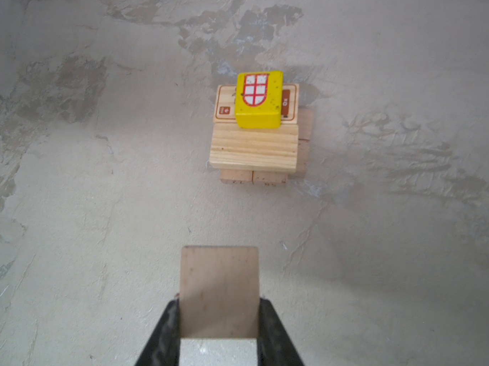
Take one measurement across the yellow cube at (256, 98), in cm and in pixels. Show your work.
Physical span ~ 2.9 cm
Edges: (235, 98), (281, 100)
Span in pixels = sqrt((281 - 235)**2 + (100 - 98)**2) = 46 px
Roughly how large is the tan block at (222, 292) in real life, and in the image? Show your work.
Physical span ~ 2.9 cm
Edges: (179, 292), (259, 292)
Span in pixels = 259 - 179 = 80 px
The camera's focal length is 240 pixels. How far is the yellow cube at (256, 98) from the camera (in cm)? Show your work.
Distance from the camera = focal length * physical span / span in pixels = 240 * 2.9 / 46 = 15.1 cm
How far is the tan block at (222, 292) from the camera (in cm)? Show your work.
Distance from the camera = focal length * physical span / span in pixels = 240 * 2.9 / 80 = 8.7 cm
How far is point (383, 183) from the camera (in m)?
0.181
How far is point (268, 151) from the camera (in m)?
0.163
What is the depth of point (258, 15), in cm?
24.6
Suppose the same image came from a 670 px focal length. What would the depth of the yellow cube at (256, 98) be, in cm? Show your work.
Distance from the camera = focal length * physical span / span in pixels = 670 * 2.9 / 46 = 42.2 cm
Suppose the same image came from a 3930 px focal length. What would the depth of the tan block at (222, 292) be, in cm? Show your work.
Distance from the camera = focal length * physical span / span in pixels = 3930 * 2.9 / 80 = 142.5 cm
